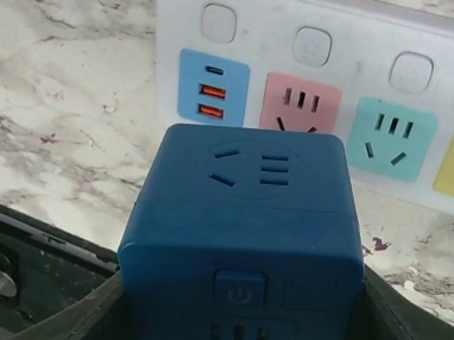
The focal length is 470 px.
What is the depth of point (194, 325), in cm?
12.4
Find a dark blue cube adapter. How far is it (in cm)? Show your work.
Pixel: (241, 252)
Endpoints: (119, 250), (363, 267)
Size in pixels = √((363 - 119)² + (267 - 250)²) = 245 px
Real size ≈ 5.8 cm
Distance = focal length × real size / size in pixels = 470 × 5.8 / 245 = 11.1 cm
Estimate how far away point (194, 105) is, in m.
0.224
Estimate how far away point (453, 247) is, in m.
0.259
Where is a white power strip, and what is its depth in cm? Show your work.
Pixel: (258, 50)
Endpoints: (387, 192), (430, 14)
Size in pixels = √((430 - 387)² + (192 - 14)²) = 183 px
Real size ≈ 7.7 cm
Distance = focal length × real size / size in pixels = 470 × 7.7 / 183 = 19.8 cm
